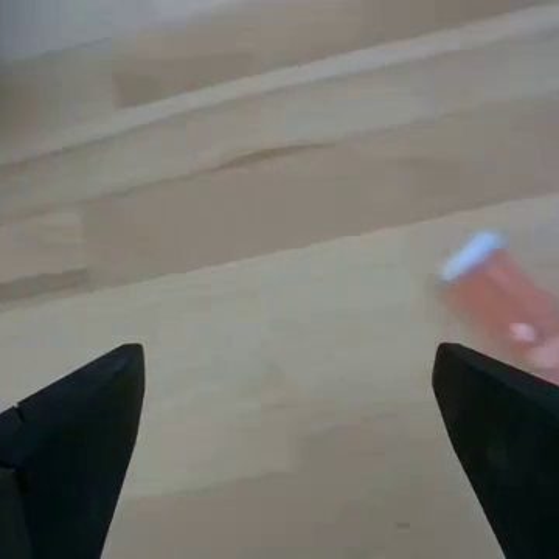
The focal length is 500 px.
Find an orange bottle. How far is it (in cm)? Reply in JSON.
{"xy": [516, 311], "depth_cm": 21.0}
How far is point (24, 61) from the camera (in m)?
0.278
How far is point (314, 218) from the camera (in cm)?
23.3
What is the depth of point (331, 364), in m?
0.216
